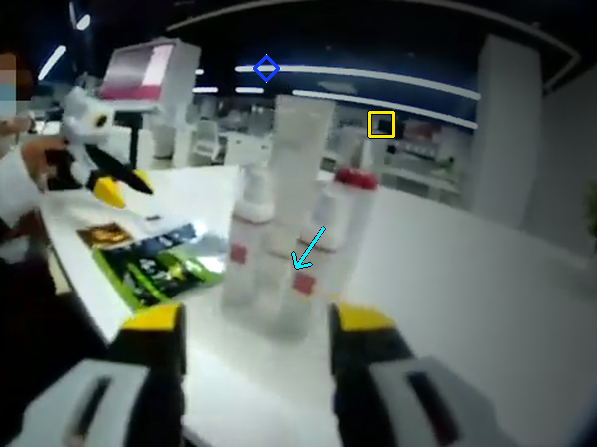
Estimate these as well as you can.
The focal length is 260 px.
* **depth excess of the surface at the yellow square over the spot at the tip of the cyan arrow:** 4.4 m
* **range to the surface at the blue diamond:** 4.4 m
